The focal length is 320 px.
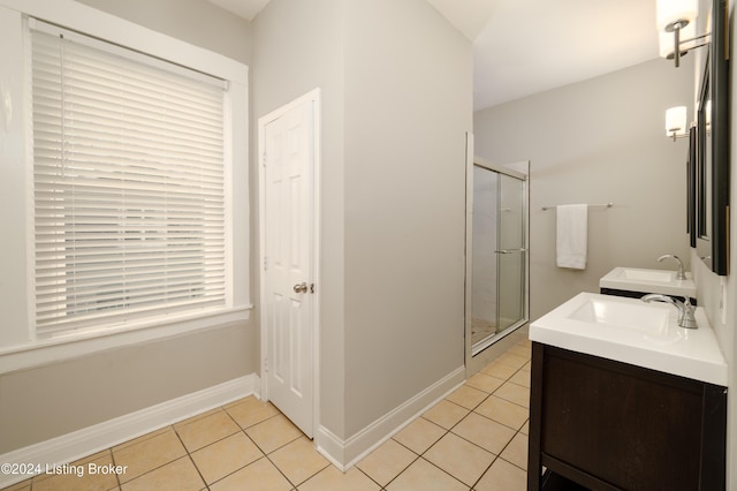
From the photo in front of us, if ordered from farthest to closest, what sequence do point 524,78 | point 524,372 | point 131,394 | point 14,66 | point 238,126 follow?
point 524,78, point 524,372, point 238,126, point 131,394, point 14,66

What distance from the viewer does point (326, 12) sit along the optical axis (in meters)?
1.67

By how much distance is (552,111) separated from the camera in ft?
11.2

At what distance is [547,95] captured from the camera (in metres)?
3.45

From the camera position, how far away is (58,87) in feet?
5.47

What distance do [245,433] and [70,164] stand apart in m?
1.81

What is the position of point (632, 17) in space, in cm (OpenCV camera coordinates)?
(194, -167, 232)

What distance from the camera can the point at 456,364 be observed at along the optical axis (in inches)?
97.5

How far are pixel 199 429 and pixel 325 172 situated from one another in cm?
176

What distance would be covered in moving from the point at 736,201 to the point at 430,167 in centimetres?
151

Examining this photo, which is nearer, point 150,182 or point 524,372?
point 150,182

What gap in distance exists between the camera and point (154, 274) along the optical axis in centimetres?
199

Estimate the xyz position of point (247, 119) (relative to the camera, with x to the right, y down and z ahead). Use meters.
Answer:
(-0.89, -0.92, 2.31)

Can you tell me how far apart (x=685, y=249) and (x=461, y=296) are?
2.04 metres

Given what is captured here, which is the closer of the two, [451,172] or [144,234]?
[144,234]

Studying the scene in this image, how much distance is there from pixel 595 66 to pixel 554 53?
0.54m

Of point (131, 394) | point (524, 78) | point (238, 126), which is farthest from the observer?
point (524, 78)

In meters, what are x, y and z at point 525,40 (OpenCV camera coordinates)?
(1.29, -1.67, 2.59)

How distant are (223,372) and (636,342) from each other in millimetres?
2347

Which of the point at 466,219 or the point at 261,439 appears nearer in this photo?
the point at 261,439

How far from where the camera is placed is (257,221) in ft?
7.59

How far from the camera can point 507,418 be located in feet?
6.73

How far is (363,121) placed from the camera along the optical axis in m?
1.68
